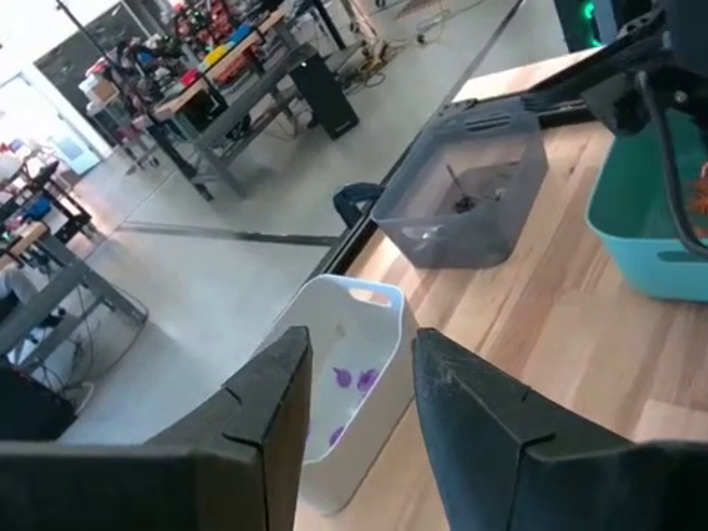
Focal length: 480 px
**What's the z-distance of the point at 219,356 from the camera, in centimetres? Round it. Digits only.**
233

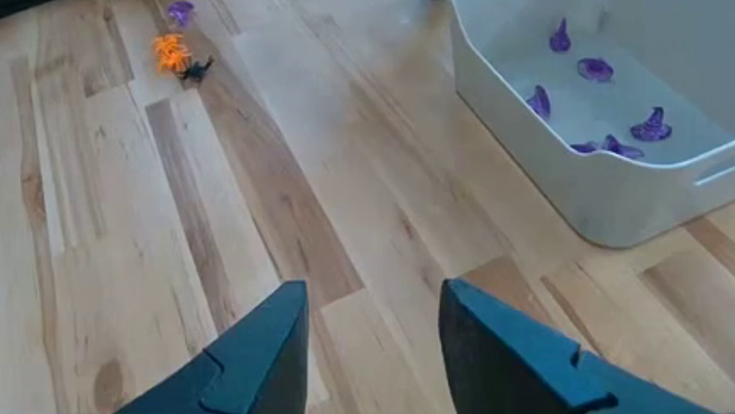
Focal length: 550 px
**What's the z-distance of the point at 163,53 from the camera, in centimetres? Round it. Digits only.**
46

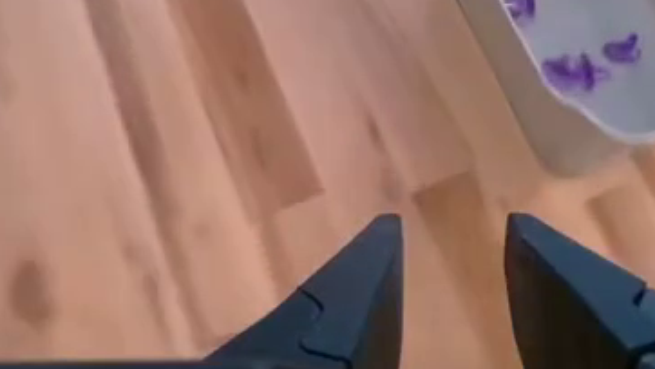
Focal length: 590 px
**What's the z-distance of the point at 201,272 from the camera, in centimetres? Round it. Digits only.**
32

